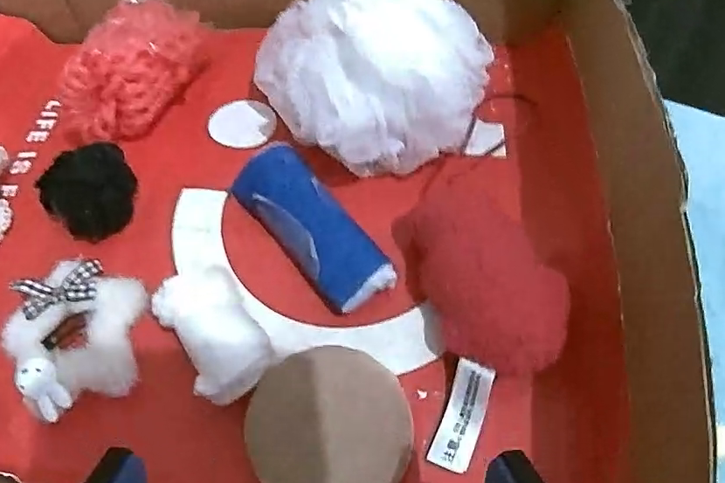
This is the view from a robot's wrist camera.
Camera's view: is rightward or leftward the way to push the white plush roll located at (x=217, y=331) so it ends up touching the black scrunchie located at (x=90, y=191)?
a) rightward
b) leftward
b

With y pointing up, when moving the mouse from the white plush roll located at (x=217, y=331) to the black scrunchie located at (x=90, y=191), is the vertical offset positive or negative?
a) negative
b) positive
b

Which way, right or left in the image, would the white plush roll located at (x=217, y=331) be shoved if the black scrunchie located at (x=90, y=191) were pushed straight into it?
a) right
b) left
a

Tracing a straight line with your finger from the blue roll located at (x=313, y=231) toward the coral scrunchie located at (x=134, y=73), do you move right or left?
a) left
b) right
a

